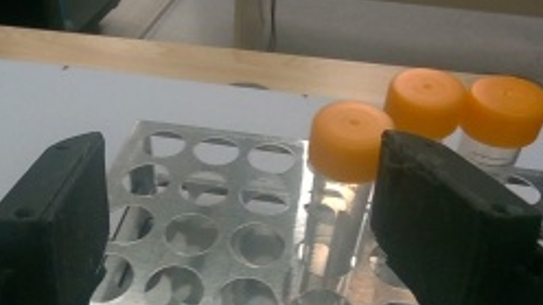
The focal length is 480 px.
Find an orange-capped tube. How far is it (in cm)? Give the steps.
Location: (425, 99)
Edges: (388, 91), (459, 110)
Size in the image = √((459 − 388)² + (110 − 91)²) = 73 px
Physical size ≈ 2.0 cm
Depth = focal length × physical size ÷ size in the image = 480 × 2.0 ÷ 73 = 13.2 cm
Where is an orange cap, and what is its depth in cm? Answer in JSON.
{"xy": [349, 126], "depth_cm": 11.7}
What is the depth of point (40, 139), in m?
0.33
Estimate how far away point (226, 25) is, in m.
2.06
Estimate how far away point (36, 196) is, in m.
0.08
